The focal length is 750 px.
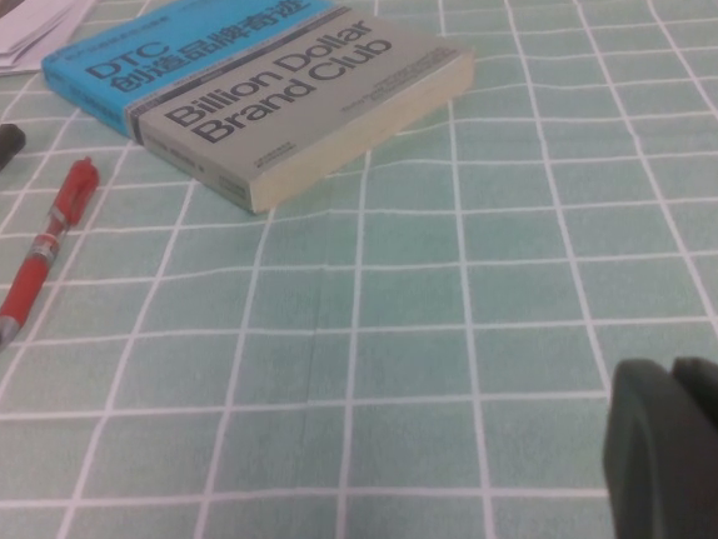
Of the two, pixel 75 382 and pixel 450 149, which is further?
pixel 450 149

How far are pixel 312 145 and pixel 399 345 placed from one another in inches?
5.29

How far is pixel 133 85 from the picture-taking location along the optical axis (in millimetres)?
471

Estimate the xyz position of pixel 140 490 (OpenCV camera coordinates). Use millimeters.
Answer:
(-76, 77, 264)

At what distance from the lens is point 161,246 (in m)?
0.374

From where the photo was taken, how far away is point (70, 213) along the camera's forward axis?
0.394 metres

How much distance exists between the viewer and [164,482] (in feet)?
0.872

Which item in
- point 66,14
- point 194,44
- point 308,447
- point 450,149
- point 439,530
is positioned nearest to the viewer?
point 439,530

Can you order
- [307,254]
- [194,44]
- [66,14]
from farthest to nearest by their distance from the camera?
[66,14] > [194,44] > [307,254]

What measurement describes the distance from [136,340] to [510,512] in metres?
0.172

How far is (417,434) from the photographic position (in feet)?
0.890

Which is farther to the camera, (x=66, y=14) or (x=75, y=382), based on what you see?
(x=66, y=14)

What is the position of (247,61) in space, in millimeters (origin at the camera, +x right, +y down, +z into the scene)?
(-71, -132, 481)

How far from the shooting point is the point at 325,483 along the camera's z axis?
259 mm

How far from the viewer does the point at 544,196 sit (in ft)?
1.236

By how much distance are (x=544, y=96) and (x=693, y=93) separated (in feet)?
0.271

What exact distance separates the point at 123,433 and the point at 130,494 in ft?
0.095

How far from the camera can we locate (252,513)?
0.253 m

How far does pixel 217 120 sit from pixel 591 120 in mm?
210

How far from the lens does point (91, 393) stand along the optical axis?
30.3cm

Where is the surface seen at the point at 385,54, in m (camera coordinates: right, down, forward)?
(0.016, -0.132, 0.464)

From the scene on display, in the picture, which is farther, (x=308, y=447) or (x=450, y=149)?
(x=450, y=149)

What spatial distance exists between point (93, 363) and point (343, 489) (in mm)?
127
